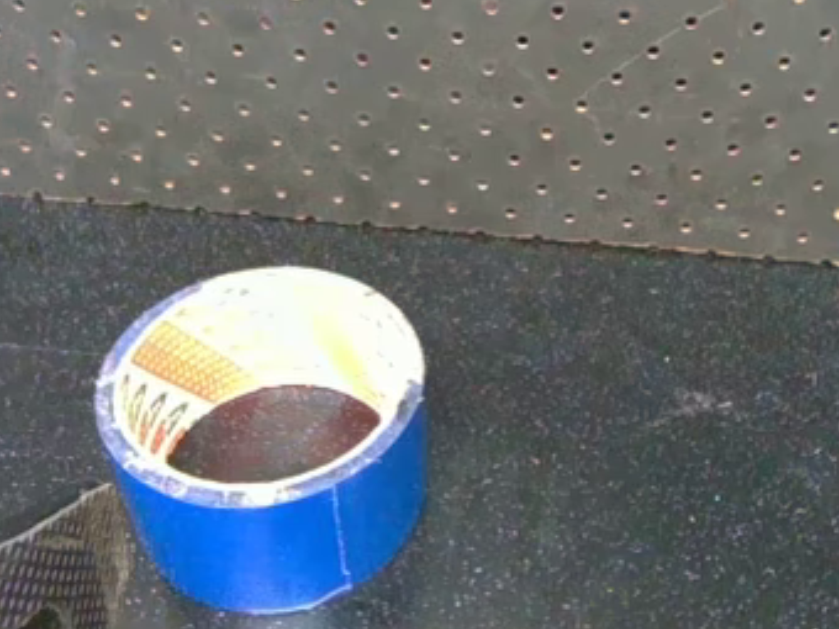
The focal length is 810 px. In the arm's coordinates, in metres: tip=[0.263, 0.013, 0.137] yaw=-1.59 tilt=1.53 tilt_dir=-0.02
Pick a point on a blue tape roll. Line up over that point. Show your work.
Blue tape roll: at (267, 440)
Spot straight below the gripper: below the picture
Gap right in the picture ≈ -0.082 m
Gap up in the picture ≈ 0.109 m
Picture right, in the arm's axes = (cos(yaw), sin(yaw)) = (cos(-1.59), sin(-1.59)) = (-0.019, -1.000)
Picture up, in the arm's axes = (-sin(yaw), cos(yaw)) = (1.000, -0.019)
Move = gap right × picture right + gap up × picture up = -0.082 × (-0.019, -1.000) + 0.109 × (1.000, -0.019) = (0.111, 0.080) m
New position = tip + move = (0.263, 0.013) + (0.111, 0.080) = (0.374, 0.093) m
Distance to move = √(0.111² + 0.080²) = 0.137 m
Lined up before the move (within 0.02 m)? 0.137 ≥ 0.02, so no
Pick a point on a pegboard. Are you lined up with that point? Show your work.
Pegboard: at (512, 16)
Spot straight below the gripper: below the picture
Gap right in the picture ≈ -0.014 m
Gap up in the picture ≈ 0.244 m
Picture right, in the arm's axes = (cos(yaw), sin(yaw)) = (cos(-1.59), sin(-1.59)) = (-0.019, -1.000)
Picture up, in the arm's axes = (-sin(yaw), cos(yaw)) = (1.000, -0.019)
Move = gap right × picture right + gap up × picture up = -0.014 × (-0.019, -1.000) + 0.244 × (1.000, -0.019) = (0.244, 0.009) m
New position = tip + move = (0.263, 0.013) + (0.244, 0.009) = (0.507, 0.022) m
Distance to move = √(0.244² + 0.009²) = 0.244 m
Lined up (within 0.02 m)? 0.244 ≥ 0.02, so no
